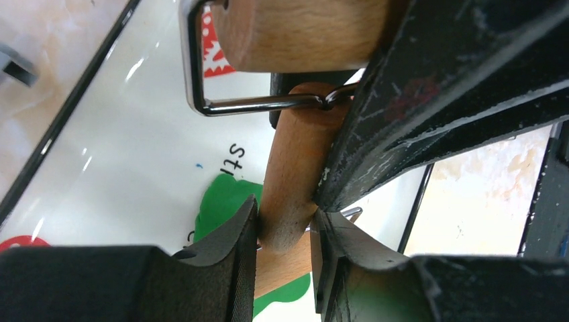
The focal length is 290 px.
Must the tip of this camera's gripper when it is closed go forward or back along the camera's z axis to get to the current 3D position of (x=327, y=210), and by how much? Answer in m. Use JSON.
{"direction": "back", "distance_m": 0.054}

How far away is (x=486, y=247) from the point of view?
30.6 centimetres

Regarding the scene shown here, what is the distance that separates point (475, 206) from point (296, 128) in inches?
11.84

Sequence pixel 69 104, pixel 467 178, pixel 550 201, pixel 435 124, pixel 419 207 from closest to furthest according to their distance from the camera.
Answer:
pixel 435 124, pixel 69 104, pixel 419 207, pixel 467 178, pixel 550 201

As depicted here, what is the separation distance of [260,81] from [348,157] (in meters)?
0.167

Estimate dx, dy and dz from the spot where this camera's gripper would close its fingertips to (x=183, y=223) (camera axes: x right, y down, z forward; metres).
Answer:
(-0.073, 0.024, 0.051)

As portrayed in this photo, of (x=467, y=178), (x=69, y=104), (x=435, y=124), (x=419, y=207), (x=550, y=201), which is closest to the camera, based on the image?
(x=435, y=124)

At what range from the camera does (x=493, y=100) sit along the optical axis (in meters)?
0.061

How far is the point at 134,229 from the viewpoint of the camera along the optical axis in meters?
0.190

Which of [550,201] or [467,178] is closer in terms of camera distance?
[467,178]

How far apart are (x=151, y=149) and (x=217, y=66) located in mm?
75

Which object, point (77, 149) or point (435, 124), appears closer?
point (435, 124)

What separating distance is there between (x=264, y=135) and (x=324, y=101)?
0.482 feet

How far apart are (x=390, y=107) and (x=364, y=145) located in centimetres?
1.3

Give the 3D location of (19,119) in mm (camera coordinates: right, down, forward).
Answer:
(-162, -25, 172)

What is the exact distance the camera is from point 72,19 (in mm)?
184

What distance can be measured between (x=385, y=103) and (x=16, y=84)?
0.220 metres

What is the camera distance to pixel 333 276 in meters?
0.076

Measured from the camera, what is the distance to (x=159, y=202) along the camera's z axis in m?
0.196

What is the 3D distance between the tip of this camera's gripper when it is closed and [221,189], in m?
0.076

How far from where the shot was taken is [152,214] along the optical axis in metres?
0.194

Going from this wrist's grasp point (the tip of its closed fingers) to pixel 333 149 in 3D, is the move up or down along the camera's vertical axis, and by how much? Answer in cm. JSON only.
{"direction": "up", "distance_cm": 2.2}

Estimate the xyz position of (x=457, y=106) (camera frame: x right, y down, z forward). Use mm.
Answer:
(36, -11, 61)

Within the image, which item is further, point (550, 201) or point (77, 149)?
point (550, 201)

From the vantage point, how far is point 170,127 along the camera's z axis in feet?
0.655

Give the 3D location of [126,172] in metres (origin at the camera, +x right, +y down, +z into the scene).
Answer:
(-0.107, 0.008, 0.190)

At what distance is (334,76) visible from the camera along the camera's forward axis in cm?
9.2
